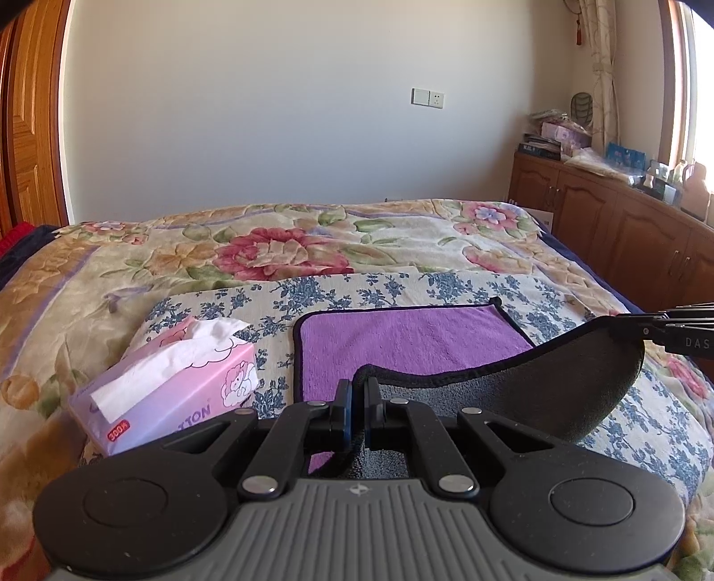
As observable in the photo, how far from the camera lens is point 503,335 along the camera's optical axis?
37.6cm

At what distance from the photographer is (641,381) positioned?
0.304 m

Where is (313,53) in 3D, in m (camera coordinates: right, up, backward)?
(-0.205, 1.117, -1.126)

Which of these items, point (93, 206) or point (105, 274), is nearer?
point (105, 274)

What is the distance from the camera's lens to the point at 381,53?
1.177 meters

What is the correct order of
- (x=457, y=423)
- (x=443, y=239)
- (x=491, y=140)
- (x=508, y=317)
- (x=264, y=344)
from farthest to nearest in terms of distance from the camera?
(x=491, y=140), (x=443, y=239), (x=508, y=317), (x=264, y=344), (x=457, y=423)

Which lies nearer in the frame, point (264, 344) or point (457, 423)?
point (457, 423)

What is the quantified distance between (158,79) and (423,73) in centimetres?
122.1

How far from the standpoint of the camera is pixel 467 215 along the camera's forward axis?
86.5 centimetres

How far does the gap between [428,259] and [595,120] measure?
4.715 feet

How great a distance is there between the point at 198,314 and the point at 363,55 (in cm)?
139.9

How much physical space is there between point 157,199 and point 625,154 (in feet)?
7.292

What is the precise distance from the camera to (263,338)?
1.159 feet

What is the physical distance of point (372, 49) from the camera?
3.802ft

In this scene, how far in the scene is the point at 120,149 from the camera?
3.655ft

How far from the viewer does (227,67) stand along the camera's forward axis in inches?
42.14

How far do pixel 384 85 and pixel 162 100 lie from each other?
3.337 feet

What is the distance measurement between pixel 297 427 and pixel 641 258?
135.7 cm

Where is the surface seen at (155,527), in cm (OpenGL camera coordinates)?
(-3.6, -3.8, -4.1)

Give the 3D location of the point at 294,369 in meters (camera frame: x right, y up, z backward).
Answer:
(-0.064, -0.057, -0.312)

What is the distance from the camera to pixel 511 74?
1299 mm

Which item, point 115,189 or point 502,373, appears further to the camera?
point 115,189

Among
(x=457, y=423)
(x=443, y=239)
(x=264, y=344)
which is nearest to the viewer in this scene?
(x=457, y=423)
